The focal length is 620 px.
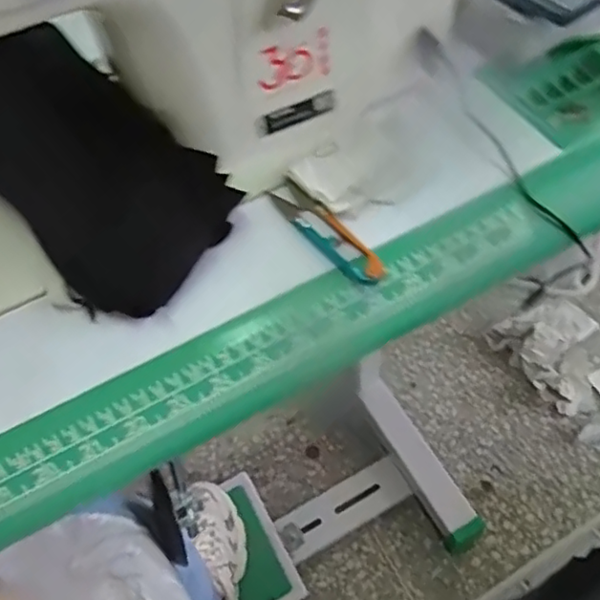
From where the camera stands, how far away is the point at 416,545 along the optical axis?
98.7 centimetres

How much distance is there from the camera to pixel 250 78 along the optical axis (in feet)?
1.227

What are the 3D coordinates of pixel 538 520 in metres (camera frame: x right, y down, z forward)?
(0.381, 0.352, 0.990)

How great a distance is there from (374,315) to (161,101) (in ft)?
0.593

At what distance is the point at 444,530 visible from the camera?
3.040 feet

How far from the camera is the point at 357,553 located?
3.239 ft

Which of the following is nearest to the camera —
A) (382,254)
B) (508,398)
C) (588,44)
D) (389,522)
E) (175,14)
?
(175,14)

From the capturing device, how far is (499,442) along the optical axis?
1064 mm

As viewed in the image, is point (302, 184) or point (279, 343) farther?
point (302, 184)

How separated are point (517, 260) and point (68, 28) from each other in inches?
14.97

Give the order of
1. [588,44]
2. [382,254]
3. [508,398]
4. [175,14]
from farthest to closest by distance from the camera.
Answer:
[508,398] > [588,44] > [382,254] > [175,14]

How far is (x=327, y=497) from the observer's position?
1.018 m

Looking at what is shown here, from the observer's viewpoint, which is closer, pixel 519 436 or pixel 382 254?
pixel 382 254

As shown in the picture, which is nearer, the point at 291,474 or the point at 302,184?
the point at 302,184

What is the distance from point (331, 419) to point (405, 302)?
2.501 feet

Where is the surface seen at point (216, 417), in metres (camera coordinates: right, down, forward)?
(-0.047, 0.066, 0.351)

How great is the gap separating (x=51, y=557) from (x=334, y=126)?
381 millimetres

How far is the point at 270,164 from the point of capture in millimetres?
426

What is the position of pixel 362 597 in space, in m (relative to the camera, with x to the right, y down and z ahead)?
(0.096, 0.457, 0.950)

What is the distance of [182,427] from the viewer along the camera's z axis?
0.345m

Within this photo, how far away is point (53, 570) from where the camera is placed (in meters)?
0.458

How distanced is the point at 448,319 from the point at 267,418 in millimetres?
400

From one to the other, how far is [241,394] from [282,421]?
30.94 inches
